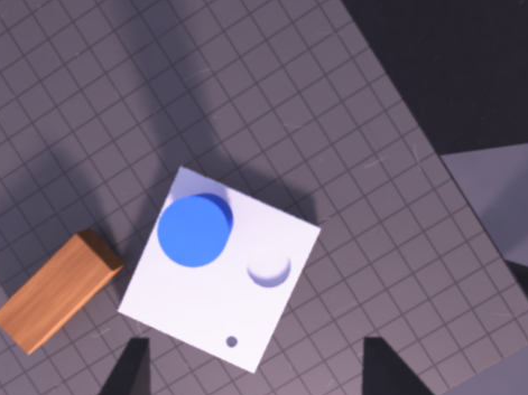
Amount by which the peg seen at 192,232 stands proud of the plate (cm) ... 6.8 centimeters
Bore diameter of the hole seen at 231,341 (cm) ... 0.7 centimeters
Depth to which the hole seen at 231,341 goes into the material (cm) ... 0.5 centimeters
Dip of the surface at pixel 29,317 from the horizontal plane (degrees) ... 0 deg
